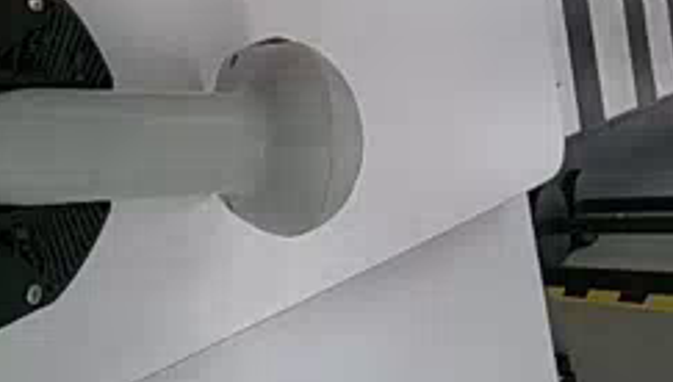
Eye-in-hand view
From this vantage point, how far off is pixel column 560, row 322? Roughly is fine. Depth: 2.34 metres.
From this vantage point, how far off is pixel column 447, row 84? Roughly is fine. Depth: 0.41 metres.
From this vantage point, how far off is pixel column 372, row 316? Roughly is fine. Depth: 0.42 metres.
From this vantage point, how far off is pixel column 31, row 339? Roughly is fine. Depth: 0.21 metres.
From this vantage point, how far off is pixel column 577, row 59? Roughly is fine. Depth: 2.70 metres.
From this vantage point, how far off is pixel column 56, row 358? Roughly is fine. Depth: 0.21 metres.
